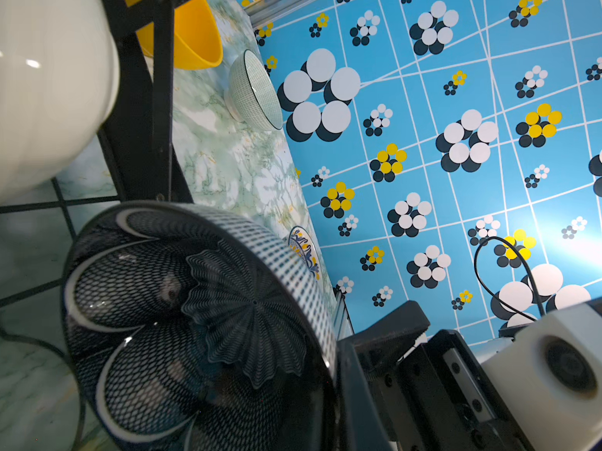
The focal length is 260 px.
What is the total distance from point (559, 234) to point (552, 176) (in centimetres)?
12.8

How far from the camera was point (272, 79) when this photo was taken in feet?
2.254

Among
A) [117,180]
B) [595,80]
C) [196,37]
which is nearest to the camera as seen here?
[117,180]

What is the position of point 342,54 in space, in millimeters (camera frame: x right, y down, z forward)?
(108, -405, 625)

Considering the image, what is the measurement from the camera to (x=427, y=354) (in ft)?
0.582

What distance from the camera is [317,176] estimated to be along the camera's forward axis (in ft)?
2.265

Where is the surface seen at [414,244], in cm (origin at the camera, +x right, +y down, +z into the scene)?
(29.8, 4.4, 64.6)

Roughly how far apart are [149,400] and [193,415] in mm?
21

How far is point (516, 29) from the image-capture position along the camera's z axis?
0.512 meters

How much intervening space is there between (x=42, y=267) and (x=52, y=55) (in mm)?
120

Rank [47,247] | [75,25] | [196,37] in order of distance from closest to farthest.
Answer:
[75,25] < [47,247] < [196,37]

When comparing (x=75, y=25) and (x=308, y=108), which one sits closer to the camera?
(x=75, y=25)

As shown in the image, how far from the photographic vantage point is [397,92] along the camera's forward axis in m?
0.603

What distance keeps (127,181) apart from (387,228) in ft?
1.930

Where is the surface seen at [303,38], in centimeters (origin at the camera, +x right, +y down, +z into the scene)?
(0.8, -45.4, 64.6)

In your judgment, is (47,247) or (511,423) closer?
(511,423)

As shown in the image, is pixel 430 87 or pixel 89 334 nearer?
pixel 89 334

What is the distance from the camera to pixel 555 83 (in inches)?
19.90

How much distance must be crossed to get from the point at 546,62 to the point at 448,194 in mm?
339

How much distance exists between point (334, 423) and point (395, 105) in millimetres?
674

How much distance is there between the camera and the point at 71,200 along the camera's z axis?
17.0cm

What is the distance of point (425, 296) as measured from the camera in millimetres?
658

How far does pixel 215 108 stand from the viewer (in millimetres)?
376
